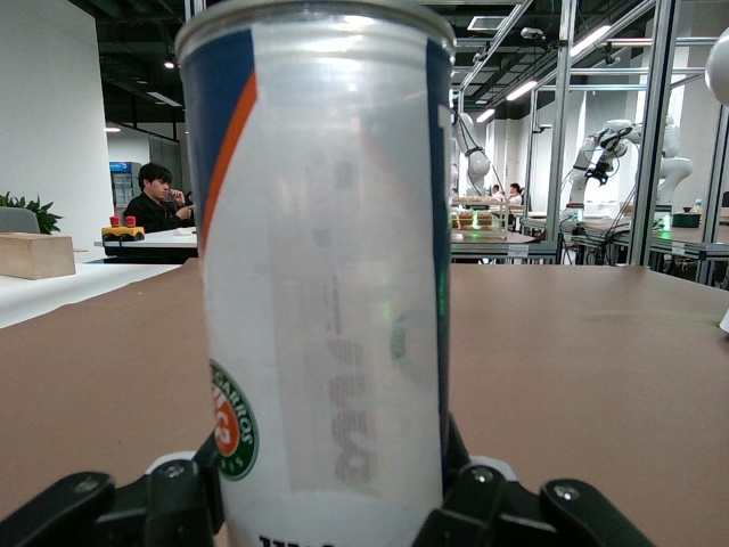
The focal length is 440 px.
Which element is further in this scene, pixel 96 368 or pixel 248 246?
pixel 96 368

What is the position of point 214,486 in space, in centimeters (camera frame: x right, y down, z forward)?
(-4.2, 5.7, 12.1)

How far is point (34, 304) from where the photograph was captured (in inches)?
29.22

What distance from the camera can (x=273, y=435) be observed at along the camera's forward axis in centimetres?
10.1

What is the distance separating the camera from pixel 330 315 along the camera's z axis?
0.095 m

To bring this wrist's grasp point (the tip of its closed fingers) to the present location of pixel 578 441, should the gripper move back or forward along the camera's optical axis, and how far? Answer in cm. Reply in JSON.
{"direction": "forward", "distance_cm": 15.9}

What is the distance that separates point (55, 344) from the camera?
0.528 m

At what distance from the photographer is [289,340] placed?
9.7cm

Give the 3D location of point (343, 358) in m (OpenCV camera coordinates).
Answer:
(-0.005, 0.018, 0.097)

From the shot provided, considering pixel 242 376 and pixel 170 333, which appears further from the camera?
pixel 170 333

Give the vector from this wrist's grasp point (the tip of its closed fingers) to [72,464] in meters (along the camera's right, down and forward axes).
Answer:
(-0.188, 0.063, 0.129)

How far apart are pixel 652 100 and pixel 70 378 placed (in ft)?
4.285

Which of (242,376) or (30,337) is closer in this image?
(242,376)

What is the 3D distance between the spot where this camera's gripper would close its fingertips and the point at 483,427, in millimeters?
212

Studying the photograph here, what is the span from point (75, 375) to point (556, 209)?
1.870m

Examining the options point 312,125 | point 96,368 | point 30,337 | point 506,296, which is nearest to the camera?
point 312,125

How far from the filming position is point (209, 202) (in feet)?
0.323

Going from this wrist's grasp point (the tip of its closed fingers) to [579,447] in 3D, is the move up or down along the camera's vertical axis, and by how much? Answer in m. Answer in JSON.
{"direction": "down", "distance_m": 0.060}

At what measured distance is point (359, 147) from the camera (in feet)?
0.299

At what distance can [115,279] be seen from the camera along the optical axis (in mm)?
967

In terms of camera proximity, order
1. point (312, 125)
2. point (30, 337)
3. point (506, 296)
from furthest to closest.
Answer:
point (506, 296), point (30, 337), point (312, 125)

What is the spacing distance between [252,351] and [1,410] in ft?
1.308

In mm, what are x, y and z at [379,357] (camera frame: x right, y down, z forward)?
(3, 18, 99)

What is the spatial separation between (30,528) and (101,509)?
0.048ft

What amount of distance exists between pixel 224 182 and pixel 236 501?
3.04 inches

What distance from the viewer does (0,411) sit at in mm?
364

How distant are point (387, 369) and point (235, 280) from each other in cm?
4.0
